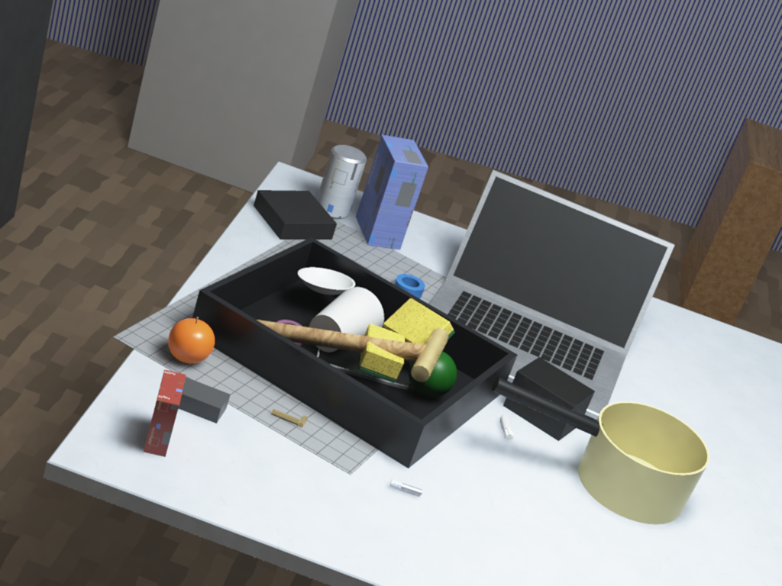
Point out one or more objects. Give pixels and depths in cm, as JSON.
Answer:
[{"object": "battery", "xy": [405, 487], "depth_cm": 189.1}, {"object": "sponge", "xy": [416, 323], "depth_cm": 209.5}]

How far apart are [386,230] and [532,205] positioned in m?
0.264

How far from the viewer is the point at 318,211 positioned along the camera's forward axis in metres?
2.466

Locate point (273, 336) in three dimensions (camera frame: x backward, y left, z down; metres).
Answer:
(-1.997, 0.169, 0.062)

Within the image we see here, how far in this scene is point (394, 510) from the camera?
6.084 feet

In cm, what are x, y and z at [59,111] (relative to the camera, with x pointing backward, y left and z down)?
(-467.3, 111.5, -60.9)

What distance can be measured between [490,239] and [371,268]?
0.703 feet

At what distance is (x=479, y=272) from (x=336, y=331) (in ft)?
1.400

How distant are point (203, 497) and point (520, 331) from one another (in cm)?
76.9

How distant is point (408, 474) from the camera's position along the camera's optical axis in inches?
76.15

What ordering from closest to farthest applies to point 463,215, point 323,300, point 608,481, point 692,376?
1. point 608,481
2. point 323,300
3. point 692,376
4. point 463,215

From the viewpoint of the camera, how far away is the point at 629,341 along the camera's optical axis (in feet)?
7.835

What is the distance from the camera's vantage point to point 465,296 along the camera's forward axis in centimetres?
240.0

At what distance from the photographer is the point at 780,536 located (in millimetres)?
2073

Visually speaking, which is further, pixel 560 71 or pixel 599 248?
pixel 560 71

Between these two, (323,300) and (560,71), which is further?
(560,71)

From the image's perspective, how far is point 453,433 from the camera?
2052 millimetres

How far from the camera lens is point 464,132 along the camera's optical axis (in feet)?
17.323
